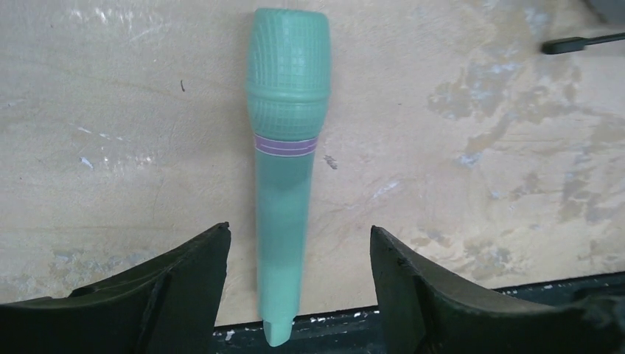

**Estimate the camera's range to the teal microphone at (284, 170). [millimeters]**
The teal microphone at (284, 170) sits 175 mm from the camera.

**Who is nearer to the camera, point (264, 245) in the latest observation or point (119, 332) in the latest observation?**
Between point (264, 245) in the latest observation and point (119, 332) in the latest observation, the one closer to the camera is point (119, 332) in the latest observation.

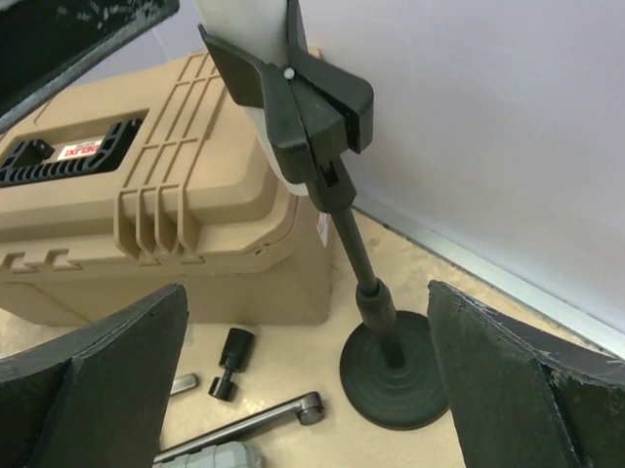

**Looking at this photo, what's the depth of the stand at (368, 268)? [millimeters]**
The depth of the stand at (368, 268) is 258 mm.

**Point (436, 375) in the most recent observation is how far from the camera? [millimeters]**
The camera sees point (436, 375) in the most recent observation at a depth of 362 mm.

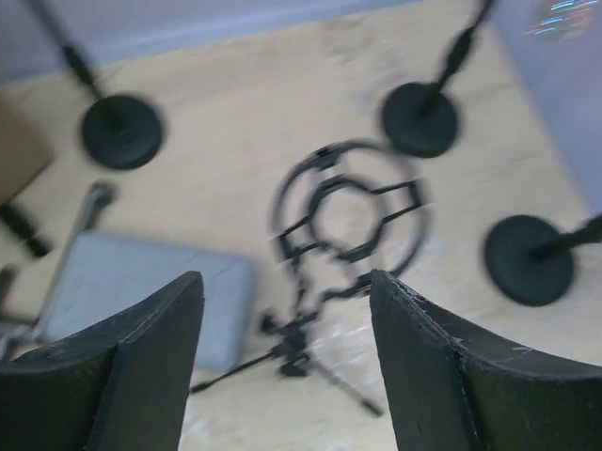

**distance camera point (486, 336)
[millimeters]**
The camera depth at point (486, 336) is 86 mm.

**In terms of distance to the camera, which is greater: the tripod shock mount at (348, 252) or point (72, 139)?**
Checking the tripod shock mount at (348, 252) against point (72, 139), the farther from the camera turns out to be point (72, 139).

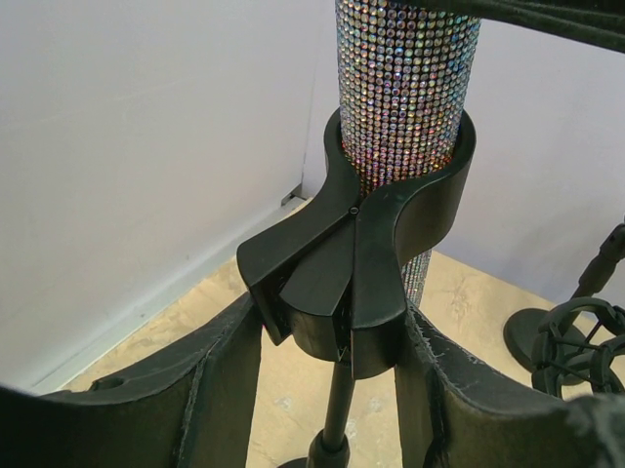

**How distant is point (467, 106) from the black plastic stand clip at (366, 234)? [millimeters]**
The real-world distance between the black plastic stand clip at (366, 234) and point (467, 106) is approximately 488 mm.

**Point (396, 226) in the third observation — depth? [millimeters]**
Point (396, 226) in the third observation is at a depth of 497 mm.

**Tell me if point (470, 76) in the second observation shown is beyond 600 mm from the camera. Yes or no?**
No.

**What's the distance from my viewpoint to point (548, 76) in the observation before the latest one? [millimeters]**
The range from the camera to point (548, 76) in the observation before the latest one is 562 mm.

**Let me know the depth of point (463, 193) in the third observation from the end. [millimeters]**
Point (463, 193) in the third observation from the end lies at roughly 396 mm from the camera.

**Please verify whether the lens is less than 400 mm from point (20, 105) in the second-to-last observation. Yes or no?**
No.

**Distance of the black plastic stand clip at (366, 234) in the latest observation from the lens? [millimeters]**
From where the picture was taken, the black plastic stand clip at (366, 234) in the latest observation is about 117 mm away.

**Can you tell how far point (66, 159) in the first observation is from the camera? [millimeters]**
The distance between the lens and point (66, 159) in the first observation is 177 mm.

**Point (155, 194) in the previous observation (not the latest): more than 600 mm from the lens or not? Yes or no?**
No.

